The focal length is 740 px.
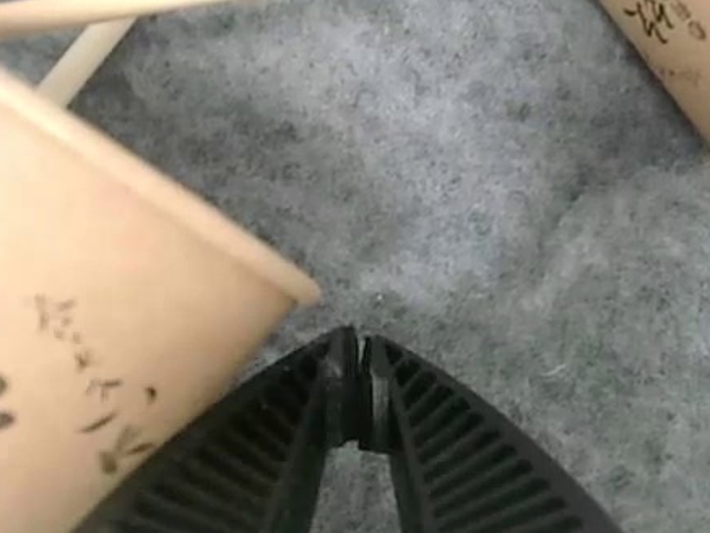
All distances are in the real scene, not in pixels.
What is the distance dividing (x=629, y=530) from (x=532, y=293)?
5.1cm

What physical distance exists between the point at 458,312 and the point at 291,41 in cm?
6.5

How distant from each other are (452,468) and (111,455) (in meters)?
0.042

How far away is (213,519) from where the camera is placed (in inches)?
3.43

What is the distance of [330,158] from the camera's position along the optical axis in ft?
0.485

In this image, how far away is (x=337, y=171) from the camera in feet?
0.485

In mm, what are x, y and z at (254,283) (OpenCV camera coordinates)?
(-13, 2, 93)

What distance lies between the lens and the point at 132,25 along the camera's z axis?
0.141 meters

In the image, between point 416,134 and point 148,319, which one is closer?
point 148,319

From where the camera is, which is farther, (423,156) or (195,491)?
(423,156)

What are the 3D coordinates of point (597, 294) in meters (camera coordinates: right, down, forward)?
(0.051, 0.006, 0.154)

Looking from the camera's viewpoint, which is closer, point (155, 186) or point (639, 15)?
point (155, 186)

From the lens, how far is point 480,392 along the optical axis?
0.475 ft

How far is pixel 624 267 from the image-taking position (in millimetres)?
156

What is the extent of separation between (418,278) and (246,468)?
0.064 meters

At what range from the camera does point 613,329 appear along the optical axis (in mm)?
154

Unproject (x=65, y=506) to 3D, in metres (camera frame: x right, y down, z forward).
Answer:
(-0.033, 0.027, 0.089)

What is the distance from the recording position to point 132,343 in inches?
3.42

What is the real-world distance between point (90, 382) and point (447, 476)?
4.4 cm

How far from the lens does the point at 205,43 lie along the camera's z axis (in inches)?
5.75
